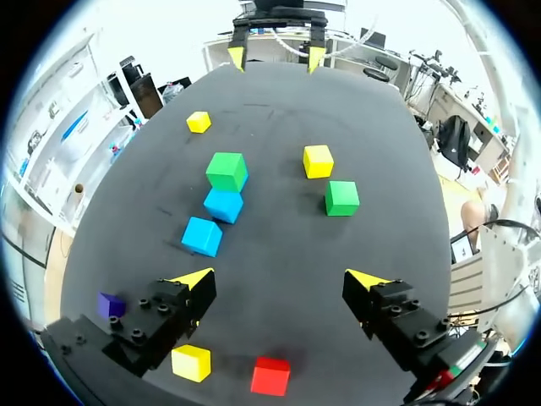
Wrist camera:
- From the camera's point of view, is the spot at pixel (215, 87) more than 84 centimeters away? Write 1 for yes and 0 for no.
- 0
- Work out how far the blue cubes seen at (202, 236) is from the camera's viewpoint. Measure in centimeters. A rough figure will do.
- 16 centimeters
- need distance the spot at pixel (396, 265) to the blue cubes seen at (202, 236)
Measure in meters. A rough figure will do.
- 0.22 meters
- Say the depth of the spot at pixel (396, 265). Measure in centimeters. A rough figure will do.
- 17 centimeters
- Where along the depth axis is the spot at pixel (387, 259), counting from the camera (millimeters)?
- 172 millimeters
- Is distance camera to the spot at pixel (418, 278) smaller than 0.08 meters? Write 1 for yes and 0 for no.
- 0
